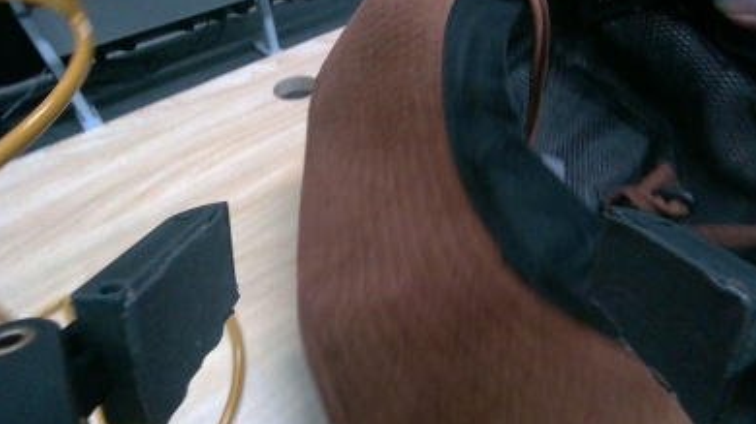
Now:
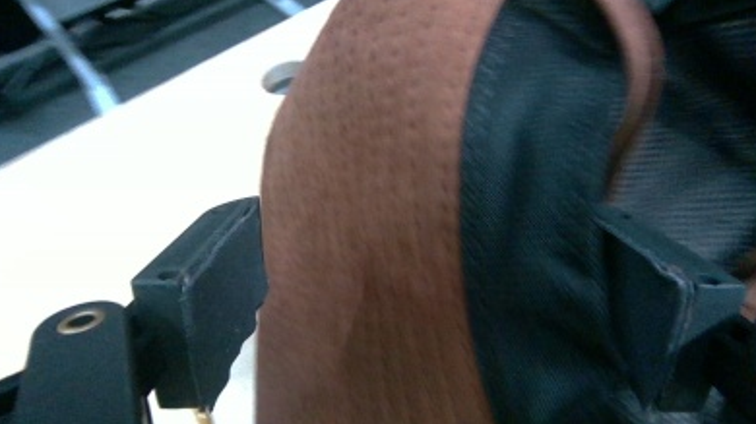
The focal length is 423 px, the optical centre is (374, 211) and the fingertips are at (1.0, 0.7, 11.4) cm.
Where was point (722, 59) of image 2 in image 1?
[611, 44]
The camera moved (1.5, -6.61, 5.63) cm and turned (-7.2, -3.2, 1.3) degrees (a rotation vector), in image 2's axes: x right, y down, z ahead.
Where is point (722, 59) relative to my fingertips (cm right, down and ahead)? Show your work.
Same point in image 1: (611, 44)
Lens distortion: small
With the camera's turn undone = (611, 44) rotated by (7.2, 3.2, -1.3) degrees = (655, -35)
Shift in y = -35 - 59 = -94 px
Pixels from centre = -35 - 211 = -246 px
Depth = (focal length * move down - pixels from centre * move ahead) / shift = (423 * (-6.61) - (-246) * 5.63) / (-94) = (-2796.03 - (-1384.98)) / (-94) = -1411.05 / (-94) = 15.0 cm
Right of the camera: about 12.5 cm
Down from the camera: about -5.5 cm
From the fingertips = (right, down, depth) - fingertips = (12.5, -5.5, 15.0) - (1.0, 0.7, 11.4) = (11.5, -6.2, 3.6) cm
Between the fingers? no
